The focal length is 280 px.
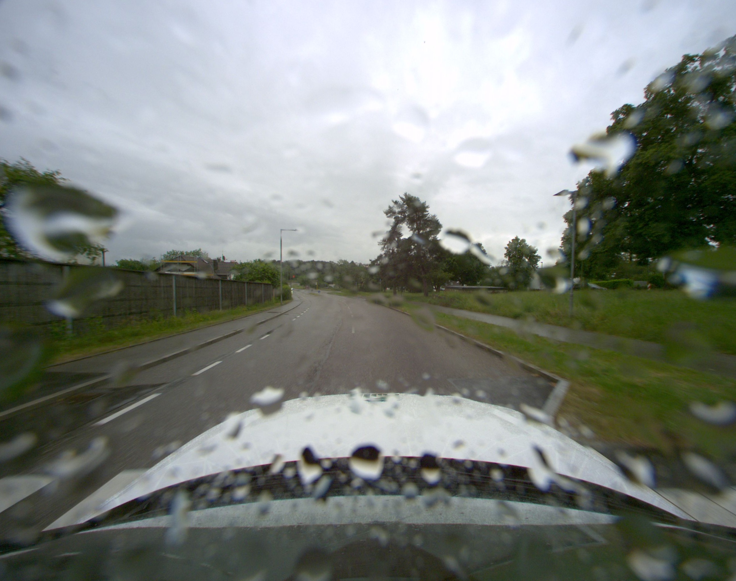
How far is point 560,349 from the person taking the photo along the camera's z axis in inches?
239

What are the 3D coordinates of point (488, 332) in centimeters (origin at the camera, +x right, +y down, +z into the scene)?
(350, 129, 834)

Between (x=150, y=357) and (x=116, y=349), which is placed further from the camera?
(x=116, y=349)

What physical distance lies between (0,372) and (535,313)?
16024mm

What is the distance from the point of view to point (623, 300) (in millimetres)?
11159

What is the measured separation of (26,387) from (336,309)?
19.0 metres

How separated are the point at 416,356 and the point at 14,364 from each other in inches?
326

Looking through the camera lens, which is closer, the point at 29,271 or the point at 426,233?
the point at 29,271

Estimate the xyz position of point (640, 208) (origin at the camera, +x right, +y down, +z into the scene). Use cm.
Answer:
(1789, -534, 1845)

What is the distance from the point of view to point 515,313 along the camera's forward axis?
13.4 m

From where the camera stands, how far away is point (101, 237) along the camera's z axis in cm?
864

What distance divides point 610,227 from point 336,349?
22958 millimetres

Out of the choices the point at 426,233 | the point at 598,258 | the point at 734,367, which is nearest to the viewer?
the point at 734,367

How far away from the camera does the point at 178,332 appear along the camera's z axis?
9912mm

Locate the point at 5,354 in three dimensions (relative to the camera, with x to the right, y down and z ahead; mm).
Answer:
(-7355, 1298, 5509)

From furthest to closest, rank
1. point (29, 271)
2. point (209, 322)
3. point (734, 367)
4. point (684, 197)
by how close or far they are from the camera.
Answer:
point (684, 197) → point (209, 322) → point (29, 271) → point (734, 367)

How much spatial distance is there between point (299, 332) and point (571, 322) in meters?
10.2

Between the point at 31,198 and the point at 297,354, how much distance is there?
17.6ft

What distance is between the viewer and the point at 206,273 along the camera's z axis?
45.0m

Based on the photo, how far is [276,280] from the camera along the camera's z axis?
35.5 m

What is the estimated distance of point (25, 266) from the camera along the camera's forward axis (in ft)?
22.2

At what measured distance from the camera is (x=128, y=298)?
9.99 m

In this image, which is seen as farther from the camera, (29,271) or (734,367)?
(29,271)
